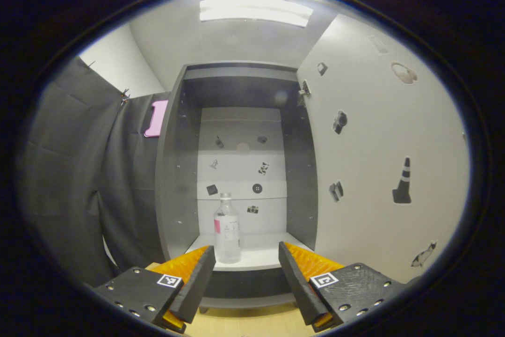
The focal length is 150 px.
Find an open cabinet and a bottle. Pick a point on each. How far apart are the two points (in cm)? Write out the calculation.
Open cabinet: at (172, 187), depth ≈ 35.3 cm
Bottle: at (227, 230), depth ≈ 32.8 cm
Gap in the image plane ≈ 18.4 cm
Depth gap = 35.3 - 32.8 = 2.5 cm
Straight-line distance = √(gap in the image plane² + depth gap²) = √(18.4² + 2.5²) = 18.6 cm
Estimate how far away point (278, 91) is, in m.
0.50
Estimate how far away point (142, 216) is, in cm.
67.7
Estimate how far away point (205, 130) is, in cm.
65.2
